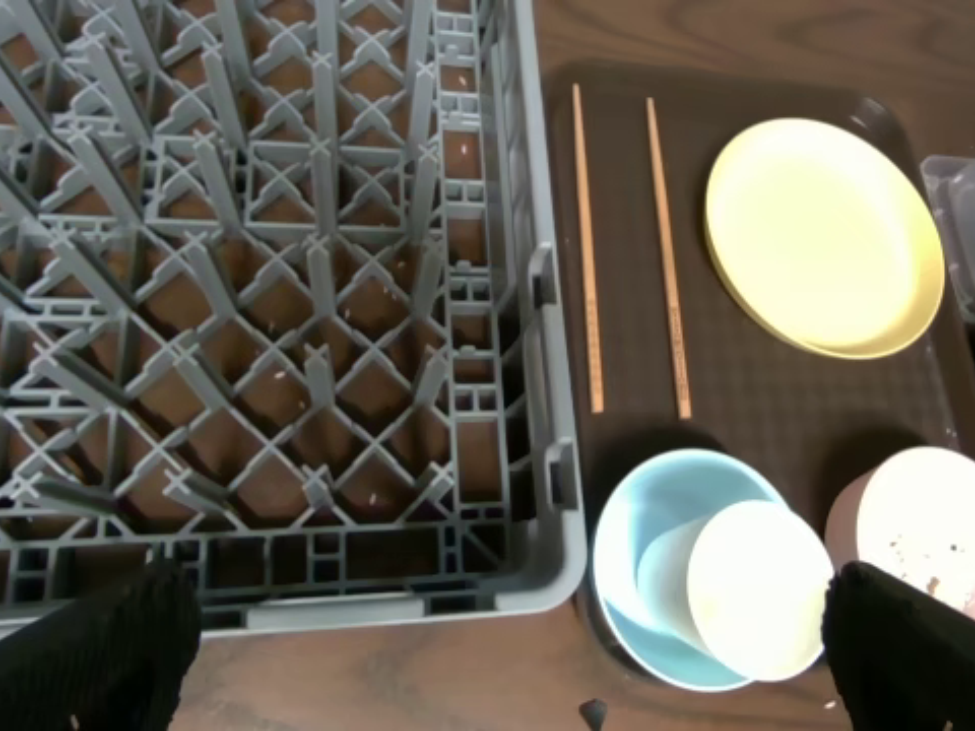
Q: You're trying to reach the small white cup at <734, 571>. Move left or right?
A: right
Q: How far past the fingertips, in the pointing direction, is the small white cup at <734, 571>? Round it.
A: 15 cm
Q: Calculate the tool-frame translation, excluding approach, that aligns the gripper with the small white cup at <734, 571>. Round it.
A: 10 cm right / 14 cm down
